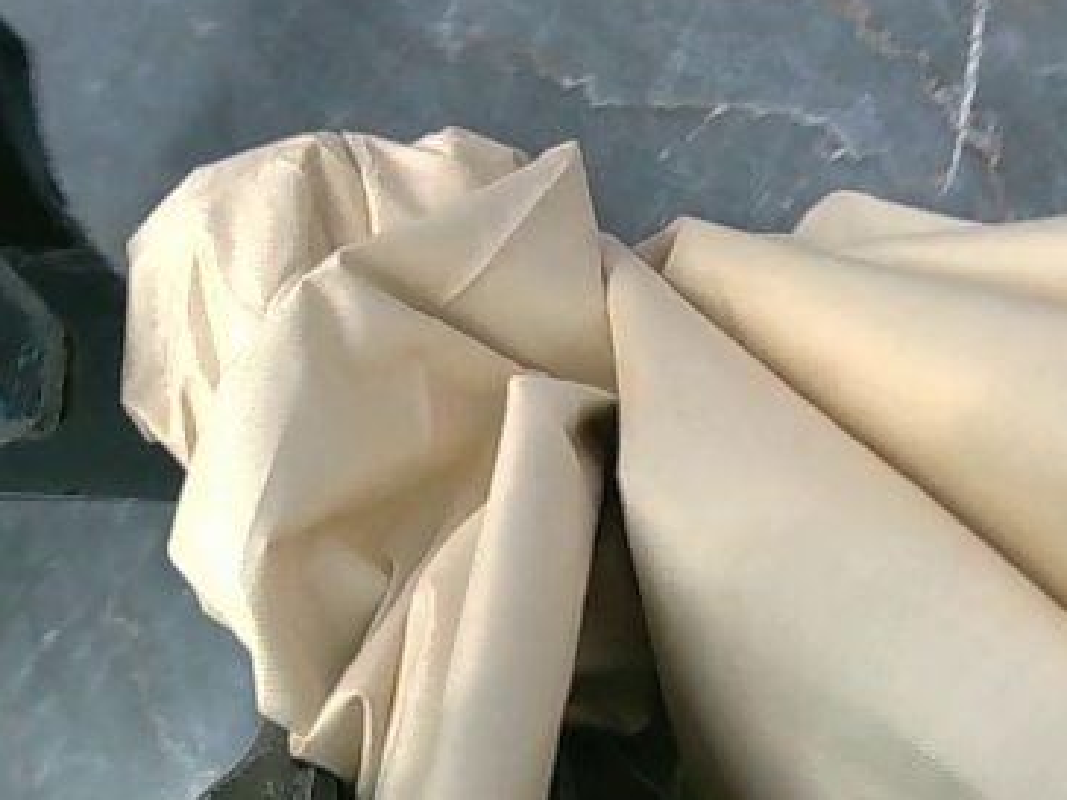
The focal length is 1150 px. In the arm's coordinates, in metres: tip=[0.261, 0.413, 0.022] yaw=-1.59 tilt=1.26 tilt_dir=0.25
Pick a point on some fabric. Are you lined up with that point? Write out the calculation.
Fabric: at (998, 534)
Spot straight below the gripper: (545, 706)
Error right in the image ≈ 0.069 m
Error up in the image ≈ 0.007 m
Image right, in the arm's axes = (cos(yaw), sin(yaw)) = (cos(-1.59), sin(-1.59)) = (-0.019, -1.000)
Image up, in the arm's axes = (-sin(yaw), cos(yaw)) = (1.000, -0.019)
Move = error right * image right + error up * image up = 0.069 * (-0.019, -1.000) + 0.007 * (1.000, -0.019) = (0.006, -0.069) m
New position = tip + move = (0.261, 0.413) + (0.006, -0.069) = (0.267, 0.344) m
Length of the move = sqrt(0.006^2 + (-0.069)^2) = 0.069 m
Lined up (within 0.02 m)? 0.069 >= 0.02, so no
